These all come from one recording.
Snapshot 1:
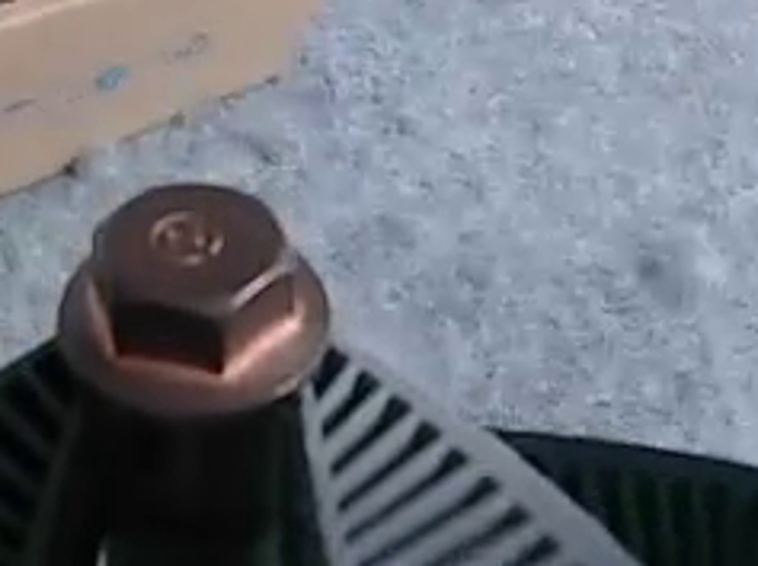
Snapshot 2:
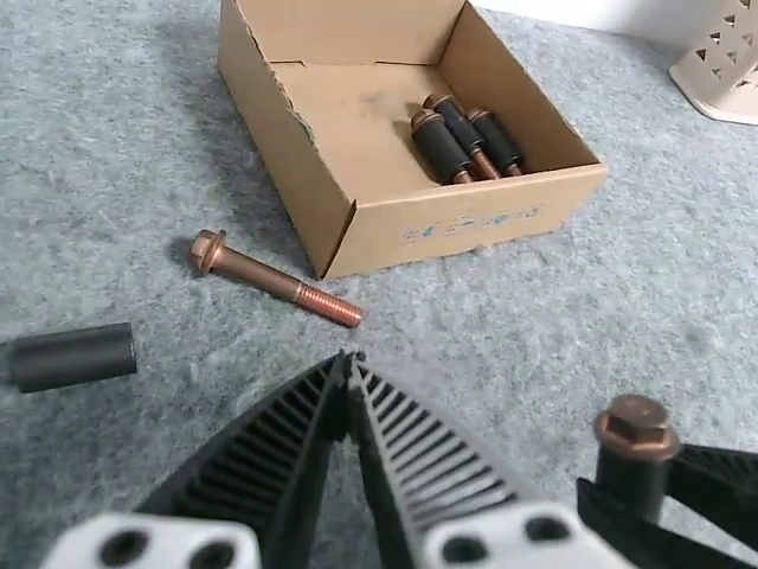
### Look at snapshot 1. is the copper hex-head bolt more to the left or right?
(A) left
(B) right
(A) left

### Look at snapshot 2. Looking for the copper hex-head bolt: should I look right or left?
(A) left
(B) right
(B) right

